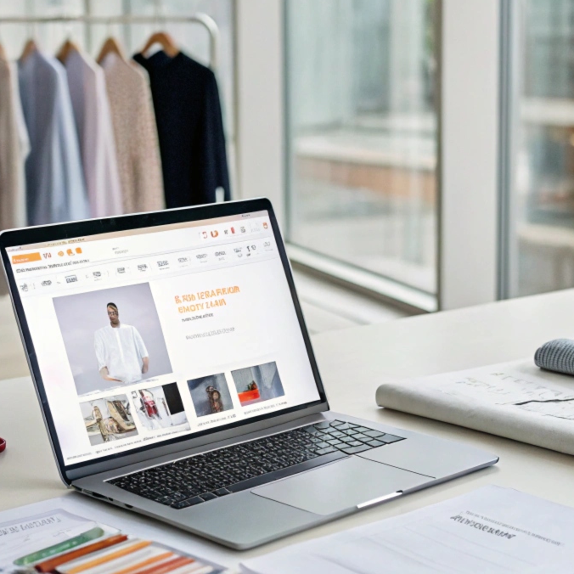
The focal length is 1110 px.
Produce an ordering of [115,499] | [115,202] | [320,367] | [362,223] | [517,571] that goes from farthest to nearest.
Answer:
1. [362,223]
2. [115,202]
3. [320,367]
4. [115,499]
5. [517,571]

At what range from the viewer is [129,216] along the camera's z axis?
111 cm

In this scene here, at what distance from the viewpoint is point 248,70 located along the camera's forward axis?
3.99 metres

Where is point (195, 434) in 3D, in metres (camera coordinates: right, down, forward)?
(-0.09, 0.14, 1.10)

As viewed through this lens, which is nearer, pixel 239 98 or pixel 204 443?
pixel 204 443

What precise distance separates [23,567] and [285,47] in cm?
365

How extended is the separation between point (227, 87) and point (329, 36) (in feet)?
1.96

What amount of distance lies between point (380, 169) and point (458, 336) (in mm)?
2333

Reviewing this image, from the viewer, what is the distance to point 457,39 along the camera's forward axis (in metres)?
3.14

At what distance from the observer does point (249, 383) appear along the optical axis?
1.15 meters

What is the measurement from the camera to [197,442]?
110 centimetres

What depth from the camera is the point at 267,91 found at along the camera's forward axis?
4063 mm

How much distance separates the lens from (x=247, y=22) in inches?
156

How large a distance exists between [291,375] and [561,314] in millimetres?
654

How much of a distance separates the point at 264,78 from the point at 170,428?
10.2 feet

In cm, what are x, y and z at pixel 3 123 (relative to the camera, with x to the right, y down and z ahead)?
(-75, -44, 300)

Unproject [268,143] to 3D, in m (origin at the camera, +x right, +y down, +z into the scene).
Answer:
(-0.07, -0.53, 4.09)

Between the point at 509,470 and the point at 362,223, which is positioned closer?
the point at 509,470

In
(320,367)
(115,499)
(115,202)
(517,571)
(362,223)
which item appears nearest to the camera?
(517,571)

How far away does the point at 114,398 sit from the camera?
1.06 metres

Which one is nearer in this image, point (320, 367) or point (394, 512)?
point (394, 512)

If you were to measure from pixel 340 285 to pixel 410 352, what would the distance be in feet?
8.54

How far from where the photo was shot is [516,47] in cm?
326
